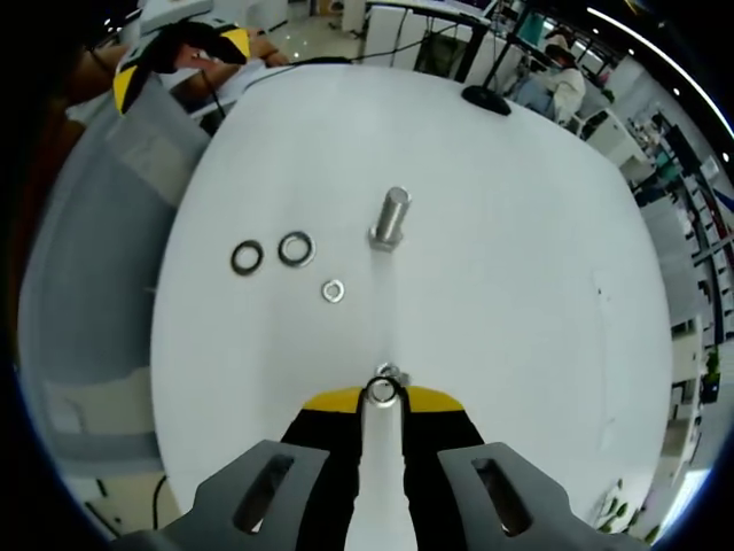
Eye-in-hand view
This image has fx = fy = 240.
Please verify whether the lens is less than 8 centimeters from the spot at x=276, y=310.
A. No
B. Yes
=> A
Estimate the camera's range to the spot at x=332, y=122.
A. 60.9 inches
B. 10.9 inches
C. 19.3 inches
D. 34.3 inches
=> B
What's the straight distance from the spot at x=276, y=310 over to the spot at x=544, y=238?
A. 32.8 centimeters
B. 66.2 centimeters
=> A
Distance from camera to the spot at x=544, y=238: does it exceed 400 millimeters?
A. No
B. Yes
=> A
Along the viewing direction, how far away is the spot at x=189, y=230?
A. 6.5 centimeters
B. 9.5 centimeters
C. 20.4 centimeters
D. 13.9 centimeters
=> C
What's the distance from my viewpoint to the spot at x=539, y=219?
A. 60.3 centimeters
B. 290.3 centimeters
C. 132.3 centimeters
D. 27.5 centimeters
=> D
